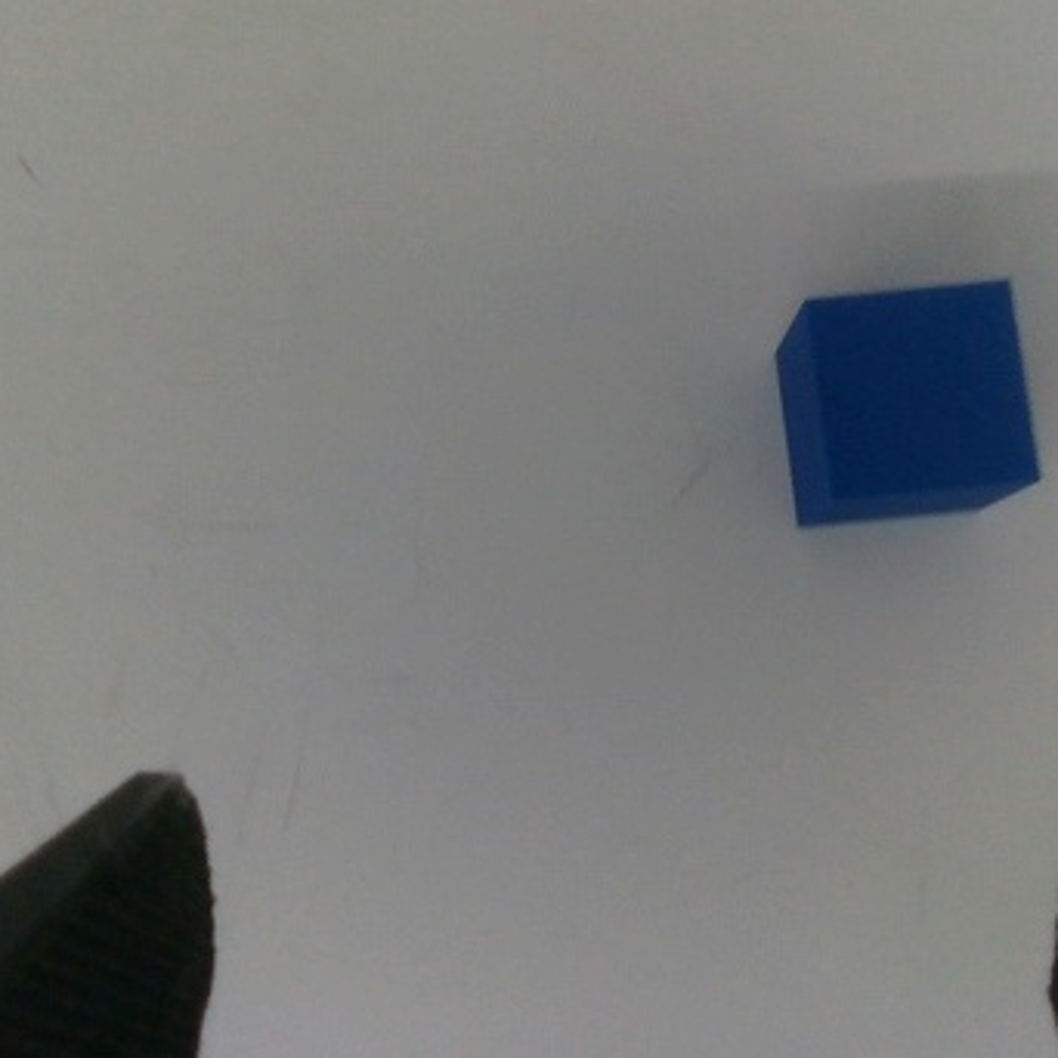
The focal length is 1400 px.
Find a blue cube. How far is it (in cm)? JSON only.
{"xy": [907, 400], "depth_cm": 32.4}
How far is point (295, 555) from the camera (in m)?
0.37
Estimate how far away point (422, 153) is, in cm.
39.0
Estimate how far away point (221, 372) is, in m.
0.38
